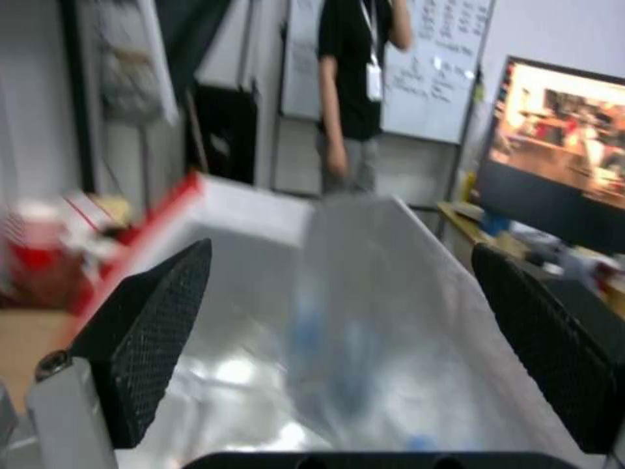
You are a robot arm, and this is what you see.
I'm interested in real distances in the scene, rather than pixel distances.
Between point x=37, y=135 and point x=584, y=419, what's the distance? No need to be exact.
approx 117 cm
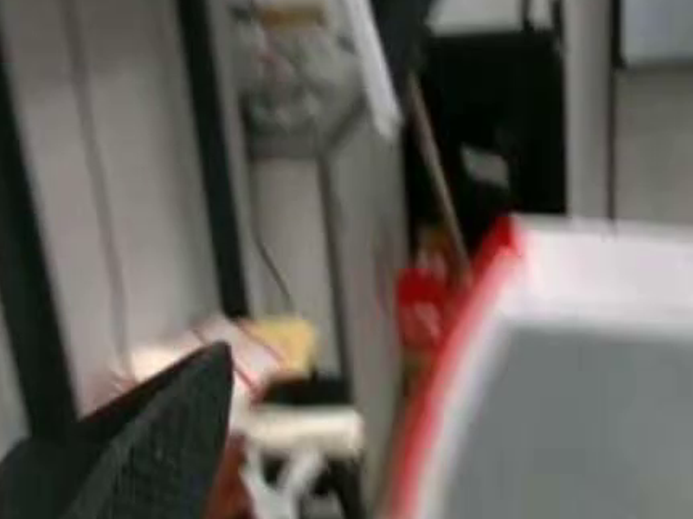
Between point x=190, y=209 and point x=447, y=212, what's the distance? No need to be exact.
approx 143 cm
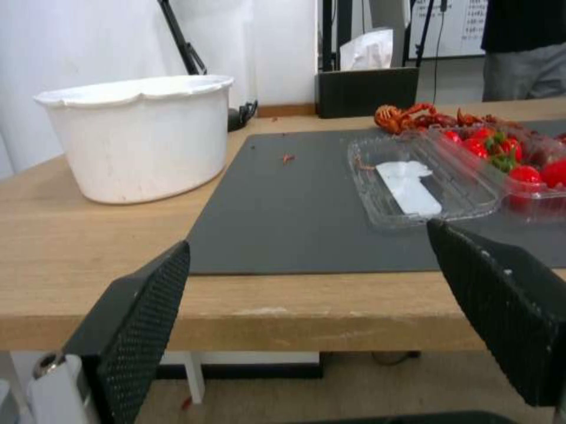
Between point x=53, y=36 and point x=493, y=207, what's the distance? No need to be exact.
approx 101 cm
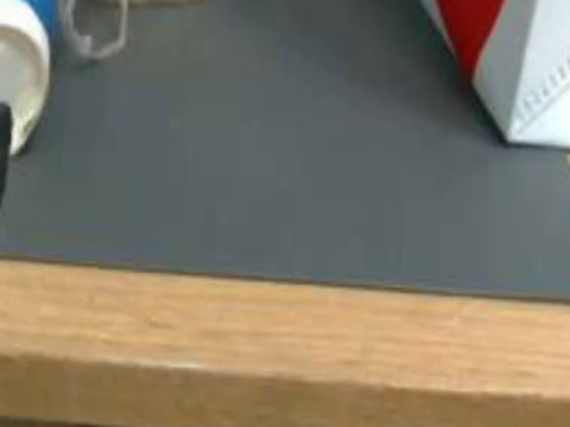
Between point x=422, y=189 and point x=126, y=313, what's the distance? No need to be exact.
approx 14 cm
